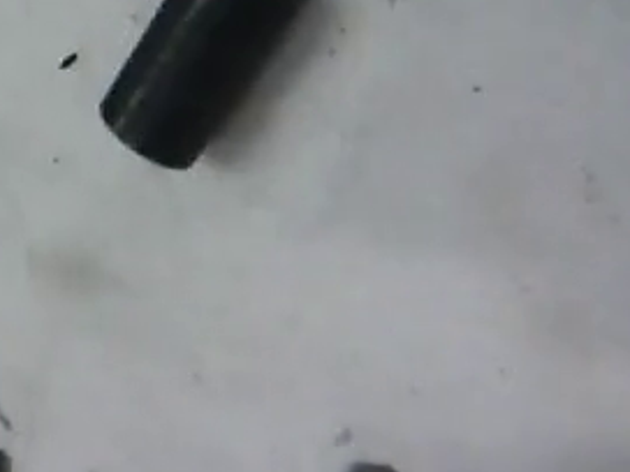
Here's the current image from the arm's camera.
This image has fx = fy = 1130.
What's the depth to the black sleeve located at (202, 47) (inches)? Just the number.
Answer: 7.1
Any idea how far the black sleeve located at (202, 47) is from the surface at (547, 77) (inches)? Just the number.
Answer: 2.1
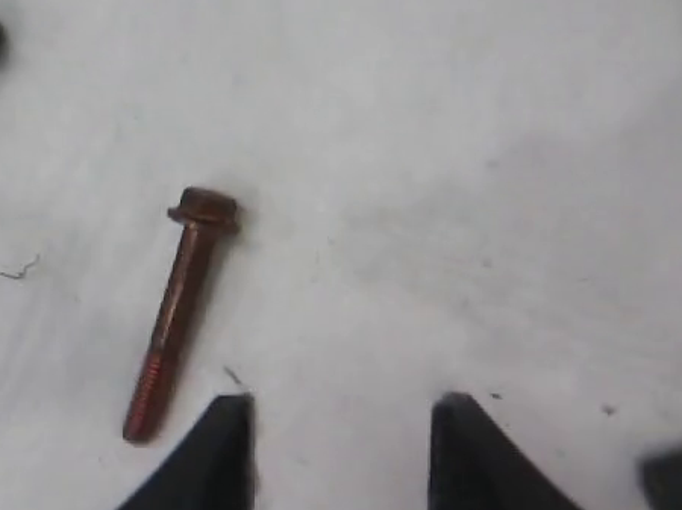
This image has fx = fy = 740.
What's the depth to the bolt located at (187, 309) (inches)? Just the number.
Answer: 7.4
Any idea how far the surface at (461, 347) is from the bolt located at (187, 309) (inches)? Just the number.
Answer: 2.8
